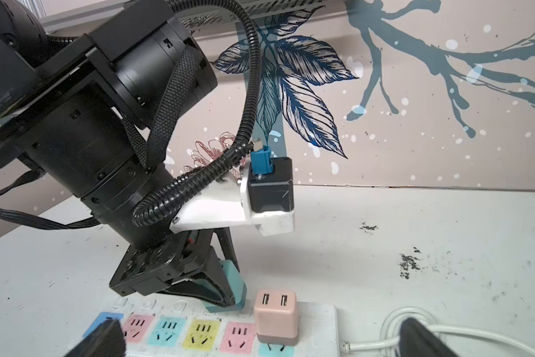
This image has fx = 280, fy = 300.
Operator: Pushed sideways the long way to the frame's border, which border does the power strip near (185, 343) hit, right or left?
A: right
B: left
Robot: A: right
Operator: If this image is rotated 90 degrees counterclockwise, would the power strip near (185, 343) end up below or above the gripper?
A: above
B: below
Robot: B: below
